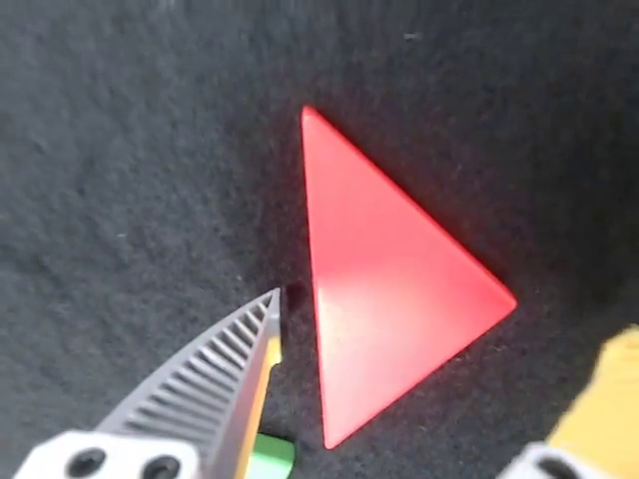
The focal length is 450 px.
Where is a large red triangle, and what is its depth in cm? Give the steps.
Position in the image: (404, 298)
Opposite edges: (312, 277), (481, 265)
Size in pixels = √((481 − 312)² + (277 − 265)²) = 169 px
Real size ≈ 4.1 cm
Depth = focal length × real size / size in pixels = 450 × 4.1 / 169 = 10.9 cm
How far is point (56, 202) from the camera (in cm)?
10.7
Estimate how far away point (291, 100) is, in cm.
9.6
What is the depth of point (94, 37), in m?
0.094
